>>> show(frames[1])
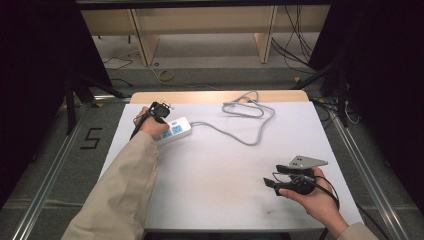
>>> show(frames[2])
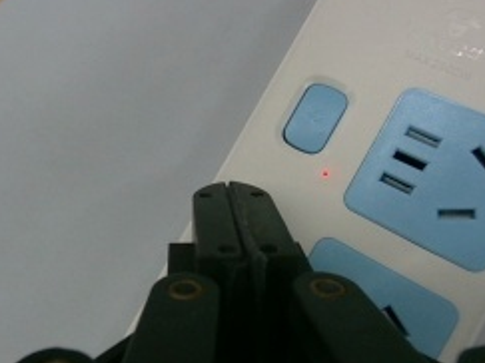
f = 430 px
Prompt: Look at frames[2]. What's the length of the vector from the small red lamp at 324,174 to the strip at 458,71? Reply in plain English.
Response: The straight-line distance between the small red lamp at 324,174 and the strip at 458,71 is 1.6 in.

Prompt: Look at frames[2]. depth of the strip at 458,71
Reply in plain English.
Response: Relative to the camera, the strip at 458,71 sits at a depth of 4.3 in.

